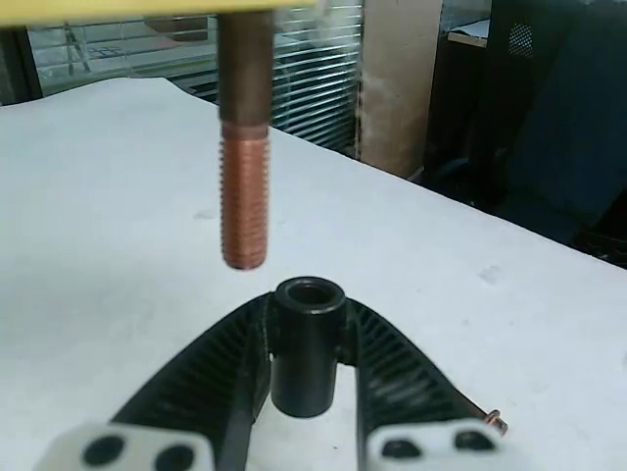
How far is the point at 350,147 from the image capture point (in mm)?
1086

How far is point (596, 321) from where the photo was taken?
321 millimetres

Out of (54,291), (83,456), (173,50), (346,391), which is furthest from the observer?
(173,50)

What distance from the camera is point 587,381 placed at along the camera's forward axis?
0.276 m

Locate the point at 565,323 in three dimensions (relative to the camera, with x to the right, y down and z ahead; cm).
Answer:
(17.2, 6.2, 31.7)

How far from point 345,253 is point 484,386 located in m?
0.145

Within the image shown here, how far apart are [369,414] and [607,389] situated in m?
0.258

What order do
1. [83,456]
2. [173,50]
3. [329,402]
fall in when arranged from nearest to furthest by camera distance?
[83,456], [329,402], [173,50]

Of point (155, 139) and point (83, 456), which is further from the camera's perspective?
point (155, 139)

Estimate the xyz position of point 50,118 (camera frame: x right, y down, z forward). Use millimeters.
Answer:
(-327, -141, 529)

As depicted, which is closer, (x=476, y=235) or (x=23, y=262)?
(x=23, y=262)

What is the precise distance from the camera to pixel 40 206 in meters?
0.377

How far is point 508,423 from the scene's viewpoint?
24.7cm

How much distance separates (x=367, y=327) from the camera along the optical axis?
0.374 feet

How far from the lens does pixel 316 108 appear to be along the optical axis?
0.974 meters

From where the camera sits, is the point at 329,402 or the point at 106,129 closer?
the point at 329,402

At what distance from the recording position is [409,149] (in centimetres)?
125.7

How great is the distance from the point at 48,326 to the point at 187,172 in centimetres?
21.8

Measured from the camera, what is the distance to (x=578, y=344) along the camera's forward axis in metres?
0.300

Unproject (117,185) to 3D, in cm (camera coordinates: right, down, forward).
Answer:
(-19.5, -4.7, 41.7)

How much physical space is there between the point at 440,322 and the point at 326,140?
2.592 ft

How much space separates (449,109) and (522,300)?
1058 millimetres

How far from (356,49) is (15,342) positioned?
859 mm
